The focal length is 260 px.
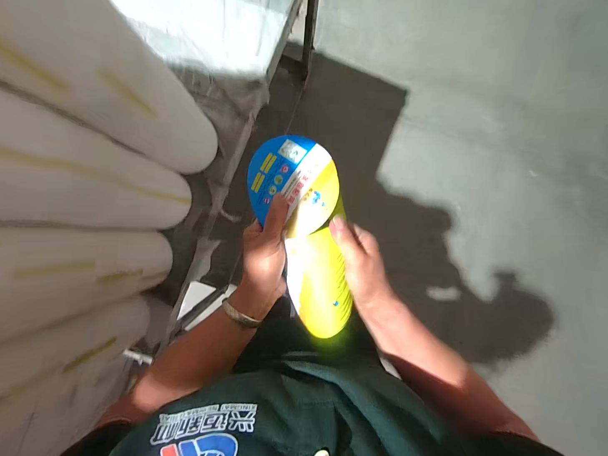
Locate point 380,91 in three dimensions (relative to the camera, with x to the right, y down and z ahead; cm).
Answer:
(36.4, -64.6, 120.9)

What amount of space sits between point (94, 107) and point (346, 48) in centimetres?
126.3

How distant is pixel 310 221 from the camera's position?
286mm

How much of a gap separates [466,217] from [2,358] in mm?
1551

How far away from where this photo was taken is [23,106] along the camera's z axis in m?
0.24

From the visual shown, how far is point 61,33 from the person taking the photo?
0.723 feet

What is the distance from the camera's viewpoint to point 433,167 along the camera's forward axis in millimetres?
1302

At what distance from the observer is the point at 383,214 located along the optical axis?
1283 mm

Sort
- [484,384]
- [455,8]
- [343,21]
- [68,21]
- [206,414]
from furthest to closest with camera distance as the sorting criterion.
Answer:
[455,8] → [343,21] → [484,384] → [68,21] → [206,414]

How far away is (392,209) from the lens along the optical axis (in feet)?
4.09

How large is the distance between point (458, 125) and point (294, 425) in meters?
1.48

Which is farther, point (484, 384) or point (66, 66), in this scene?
point (484, 384)

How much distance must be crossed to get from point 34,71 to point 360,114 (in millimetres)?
1317

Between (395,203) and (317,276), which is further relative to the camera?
(395,203)

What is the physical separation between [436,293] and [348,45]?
4.201 feet

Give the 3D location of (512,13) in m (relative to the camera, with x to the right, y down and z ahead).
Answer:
(1.004, -1.035, 1.229)

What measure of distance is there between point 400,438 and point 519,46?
6.035 ft

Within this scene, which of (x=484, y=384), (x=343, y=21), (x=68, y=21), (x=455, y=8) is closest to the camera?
(x=68, y=21)

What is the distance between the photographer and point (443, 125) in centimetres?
131.2

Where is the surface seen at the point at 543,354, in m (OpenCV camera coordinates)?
(1.295, 0.688, 1.383)

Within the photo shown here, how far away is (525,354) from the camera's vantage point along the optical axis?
1398mm

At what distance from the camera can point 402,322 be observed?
0.937 feet

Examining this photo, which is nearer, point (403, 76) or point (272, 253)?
point (272, 253)
